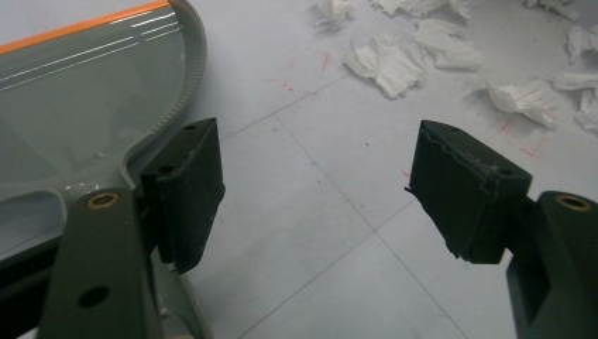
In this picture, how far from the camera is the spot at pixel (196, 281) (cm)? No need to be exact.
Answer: approx. 14 cm
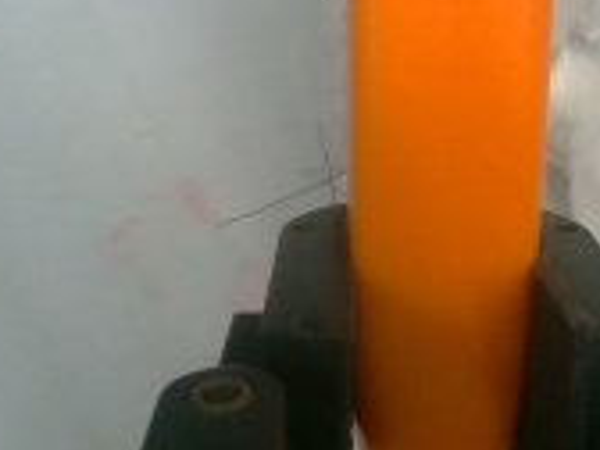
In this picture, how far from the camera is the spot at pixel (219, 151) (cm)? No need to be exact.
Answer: approx. 20 cm
